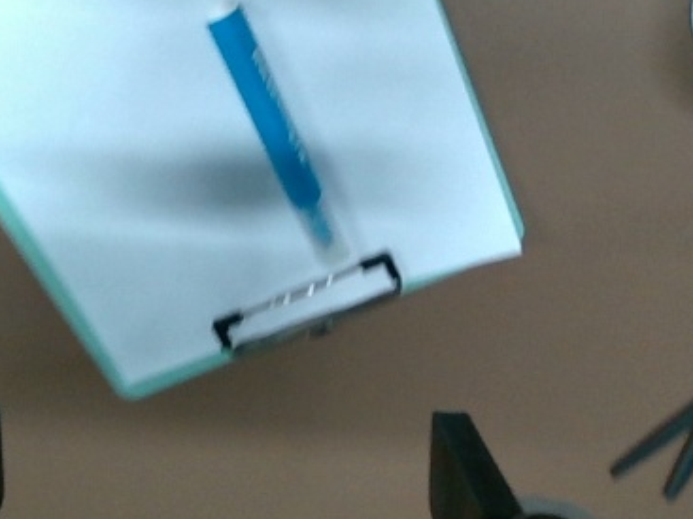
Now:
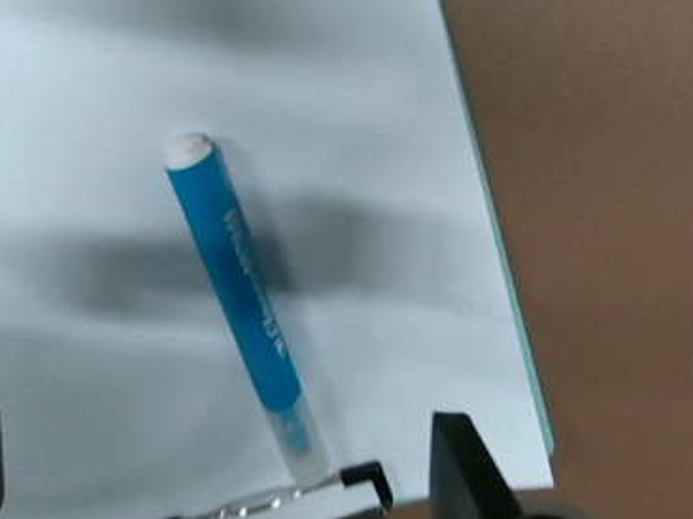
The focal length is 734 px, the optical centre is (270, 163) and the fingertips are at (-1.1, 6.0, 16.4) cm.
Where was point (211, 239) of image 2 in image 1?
[243, 71]
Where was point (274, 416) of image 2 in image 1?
[303, 214]
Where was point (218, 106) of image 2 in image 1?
out of view
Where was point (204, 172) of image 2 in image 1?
[234, 22]
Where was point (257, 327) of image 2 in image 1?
[284, 142]
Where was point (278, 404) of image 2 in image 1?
[304, 203]
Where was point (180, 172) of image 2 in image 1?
[217, 24]
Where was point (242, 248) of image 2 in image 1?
[267, 77]
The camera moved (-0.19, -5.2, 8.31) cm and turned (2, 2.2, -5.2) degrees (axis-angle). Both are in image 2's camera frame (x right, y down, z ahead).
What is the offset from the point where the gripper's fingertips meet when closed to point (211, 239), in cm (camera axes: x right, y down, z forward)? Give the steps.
Same point in image 1: (243, 71)
Lens distortion: small
With the camera's turn undone = (243, 71) rotated by (-2, -2.2, 5.2) degrees = (222, 93)
Parallax in y = 93 - 239 = -146 px
Pixels from centre = 93 - 163 = -70 px
Depth = (focal length * move down - pixels from centre * move ahead) / parallax = (734 * (-5.2) - (-70) * 8.31) / (-146) = (-3816.8 - (-581.7)) / (-146) = -3235.1 / (-146) = 22.2 cm
Right of the camera = (x - centre x) * depth / focal length = (211 - 270) * 22.2 / 734 = -1.8 cm
Down from the camera = (y - centre y) * depth / focal length = (239 - 163) * 22.2 / 734 = 2.3 cm
Offset = (right, down, depth) - fingertips = (-1.8, 2.3, 22.2) - (-1.1, 6.0, 16.4) = (-0.7, -3.7, 5.8) cm
Is that point where the fingertips would close? no
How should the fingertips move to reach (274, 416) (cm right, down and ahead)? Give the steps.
Same point in image 1: (303, 214)
Lens distortion: small
With the camera's turn undone = (303, 214) rotated by (-2, -2.2, 5.2) degrees = (269, 241)
Parallax in y = 241 - 416 = -175 px
Pixels from centre = 241 - 163 = 78 px
Depth = (focal length * move down - pixels from centre * move ahead) / parallax = (734 * (-5.2) - 78 * 8.31) / (-175) = (-3816.8 - 648.18) / (-175) = -4464.98 / (-175) = 25.5 cm
Right of the camera = (x - centre x) * depth / focal length = (274 - 270) * 25.5 / 734 = 0.1 cm
Down from the camera = (y - centre y) * depth / focal length = (416 - 163) * 25.5 / 734 = 8.8 cm
Offset = (right, down, depth) - fingertips = (0.1, 8.8, 25.5) - (-1.1, 6.0, 16.4) = (1.2, 2.8, 9.1) cm
Is that point where the fingertips would close? no
